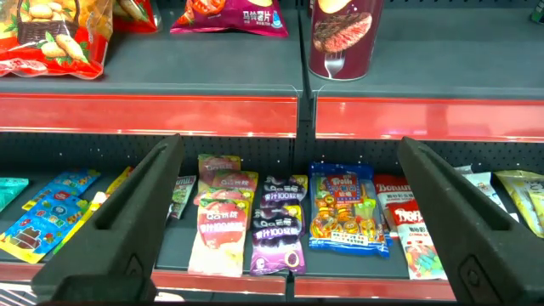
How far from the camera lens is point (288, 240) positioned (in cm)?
58.5

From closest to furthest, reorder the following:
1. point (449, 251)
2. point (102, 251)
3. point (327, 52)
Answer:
point (102, 251)
point (449, 251)
point (327, 52)

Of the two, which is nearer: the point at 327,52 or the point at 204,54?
the point at 327,52

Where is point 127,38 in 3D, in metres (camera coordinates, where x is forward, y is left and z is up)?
(0.393, 0.206, 0.170)

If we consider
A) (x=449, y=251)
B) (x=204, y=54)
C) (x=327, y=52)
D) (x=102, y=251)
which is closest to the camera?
(x=102, y=251)

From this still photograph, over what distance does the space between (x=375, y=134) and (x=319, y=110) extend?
0.193ft

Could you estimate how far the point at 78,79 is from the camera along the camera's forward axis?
0.297m

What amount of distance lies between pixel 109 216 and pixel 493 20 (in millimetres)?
566

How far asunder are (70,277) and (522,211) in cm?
87.3

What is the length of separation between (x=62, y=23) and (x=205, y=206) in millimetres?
427

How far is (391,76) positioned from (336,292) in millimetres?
449

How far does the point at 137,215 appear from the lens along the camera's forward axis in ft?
0.261

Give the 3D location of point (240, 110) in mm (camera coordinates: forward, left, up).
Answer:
(268, 30, 45)

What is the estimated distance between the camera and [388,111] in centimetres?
26.1

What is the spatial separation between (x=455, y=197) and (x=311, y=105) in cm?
19.4

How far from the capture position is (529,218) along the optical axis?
63.7cm

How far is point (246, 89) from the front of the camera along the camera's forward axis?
267 millimetres

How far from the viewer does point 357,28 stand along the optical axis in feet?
0.819

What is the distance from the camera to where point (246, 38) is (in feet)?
1.248

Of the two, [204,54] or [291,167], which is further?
[291,167]

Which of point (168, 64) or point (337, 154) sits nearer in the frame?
point (168, 64)

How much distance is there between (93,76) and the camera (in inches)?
11.53

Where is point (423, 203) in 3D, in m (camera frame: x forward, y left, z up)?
(0.106, -0.058, -0.018)
